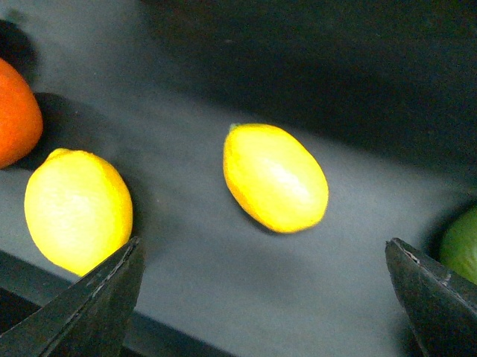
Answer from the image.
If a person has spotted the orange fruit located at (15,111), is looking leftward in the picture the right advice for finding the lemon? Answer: No.
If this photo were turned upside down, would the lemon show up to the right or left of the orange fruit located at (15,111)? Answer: Left.
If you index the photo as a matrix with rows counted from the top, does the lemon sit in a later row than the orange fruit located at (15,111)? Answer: Yes.
